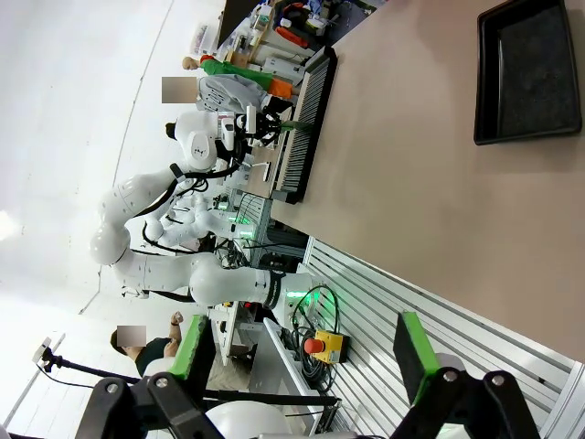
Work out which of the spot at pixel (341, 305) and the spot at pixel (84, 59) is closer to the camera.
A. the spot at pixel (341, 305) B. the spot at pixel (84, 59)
A. the spot at pixel (341, 305)
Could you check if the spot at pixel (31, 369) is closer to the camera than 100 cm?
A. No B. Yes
A. No
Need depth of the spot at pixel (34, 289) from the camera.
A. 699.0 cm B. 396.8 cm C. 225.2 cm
B. 396.8 cm
